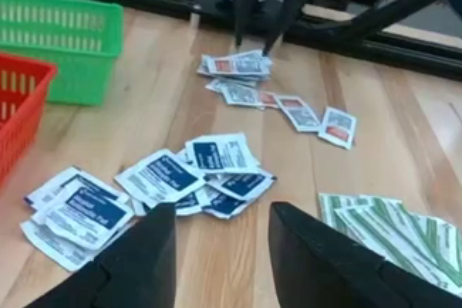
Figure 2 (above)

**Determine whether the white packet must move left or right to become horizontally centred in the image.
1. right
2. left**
2

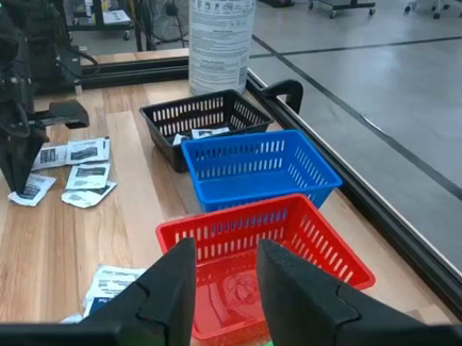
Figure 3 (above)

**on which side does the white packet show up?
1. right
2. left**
2

